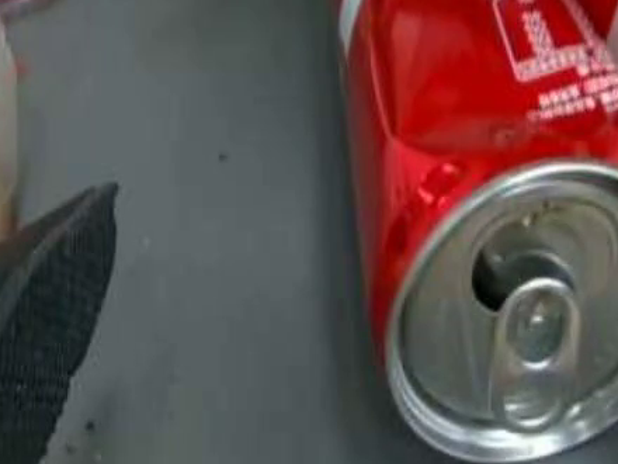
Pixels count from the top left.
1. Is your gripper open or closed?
I can't tell for sure, because only one dark finger is clearly in view.
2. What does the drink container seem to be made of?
It seems to be made of thin metal, probably aluminium.
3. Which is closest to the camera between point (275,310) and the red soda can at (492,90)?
The red soda can at (492,90) is the nearer one.
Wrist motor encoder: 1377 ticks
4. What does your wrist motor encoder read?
It reads 1377 ticks.
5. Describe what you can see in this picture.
An opened, slightly dented red drink can lies on its side on a grey surface, with a dark ridged gripper finger at the left and parts of other items at the edges.
